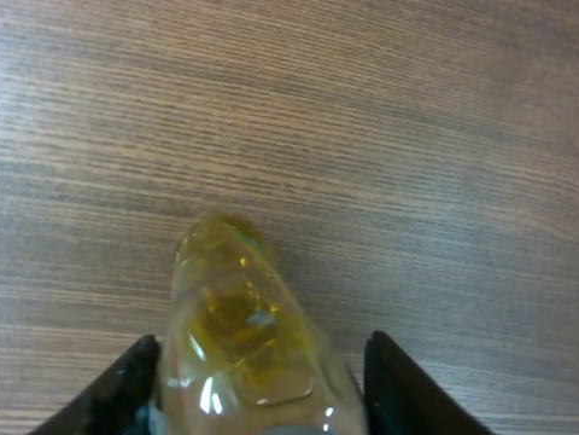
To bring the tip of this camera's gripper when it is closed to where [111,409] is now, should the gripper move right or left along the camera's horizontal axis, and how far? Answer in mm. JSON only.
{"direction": "left", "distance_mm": 24}

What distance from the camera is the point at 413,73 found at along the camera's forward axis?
0.701 feet

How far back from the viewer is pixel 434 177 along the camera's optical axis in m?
0.23

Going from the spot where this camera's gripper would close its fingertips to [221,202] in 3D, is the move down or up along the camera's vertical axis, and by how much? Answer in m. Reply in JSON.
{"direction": "up", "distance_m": 0.042}

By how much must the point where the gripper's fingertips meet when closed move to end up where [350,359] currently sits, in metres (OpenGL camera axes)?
(0.042, -0.049, -0.136)

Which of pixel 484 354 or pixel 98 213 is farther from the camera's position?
pixel 484 354

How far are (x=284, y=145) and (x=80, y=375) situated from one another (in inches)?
6.30

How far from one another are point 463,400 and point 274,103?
8.60 inches

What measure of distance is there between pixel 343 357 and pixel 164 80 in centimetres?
17.8

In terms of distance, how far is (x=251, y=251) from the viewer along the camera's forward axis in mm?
203

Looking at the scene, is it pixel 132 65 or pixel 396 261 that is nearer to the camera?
pixel 132 65

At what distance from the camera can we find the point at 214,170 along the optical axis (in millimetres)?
197

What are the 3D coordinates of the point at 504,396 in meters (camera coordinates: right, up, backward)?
(0.140, -0.117, -0.262)

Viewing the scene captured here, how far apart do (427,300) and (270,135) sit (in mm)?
134

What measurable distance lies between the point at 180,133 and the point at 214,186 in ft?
0.10

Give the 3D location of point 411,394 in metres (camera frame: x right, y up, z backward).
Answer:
(0.022, -0.031, -0.070)

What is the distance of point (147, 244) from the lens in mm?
194

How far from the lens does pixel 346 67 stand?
205 millimetres

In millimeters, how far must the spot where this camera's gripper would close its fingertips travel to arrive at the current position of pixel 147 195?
124

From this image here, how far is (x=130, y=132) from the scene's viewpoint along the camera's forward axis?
185mm

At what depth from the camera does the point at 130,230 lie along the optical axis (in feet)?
0.63

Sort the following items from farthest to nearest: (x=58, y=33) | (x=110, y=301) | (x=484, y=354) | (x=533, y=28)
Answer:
1. (x=484, y=354)
2. (x=533, y=28)
3. (x=110, y=301)
4. (x=58, y=33)

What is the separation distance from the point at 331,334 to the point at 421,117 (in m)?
0.13

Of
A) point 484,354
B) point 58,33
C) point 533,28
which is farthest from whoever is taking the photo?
point 484,354

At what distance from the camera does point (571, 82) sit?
23.6 cm

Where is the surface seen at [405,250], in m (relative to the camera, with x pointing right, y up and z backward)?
(0.066, -0.019, -0.228)

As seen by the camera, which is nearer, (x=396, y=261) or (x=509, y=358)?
(x=396, y=261)
